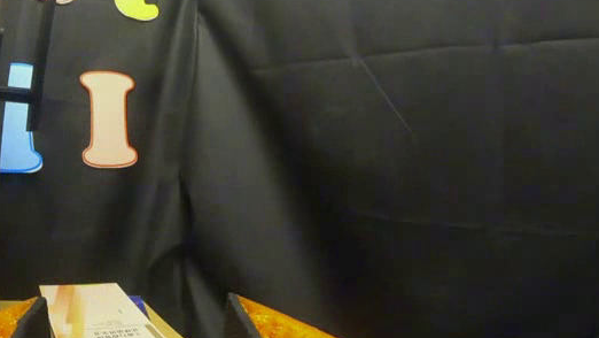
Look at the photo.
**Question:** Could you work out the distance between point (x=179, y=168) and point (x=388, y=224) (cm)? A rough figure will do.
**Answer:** 63 cm

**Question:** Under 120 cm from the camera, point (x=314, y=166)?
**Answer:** Yes

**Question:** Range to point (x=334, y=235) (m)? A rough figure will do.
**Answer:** 0.84 m

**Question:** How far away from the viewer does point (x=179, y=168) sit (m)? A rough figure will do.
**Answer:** 1.05 m

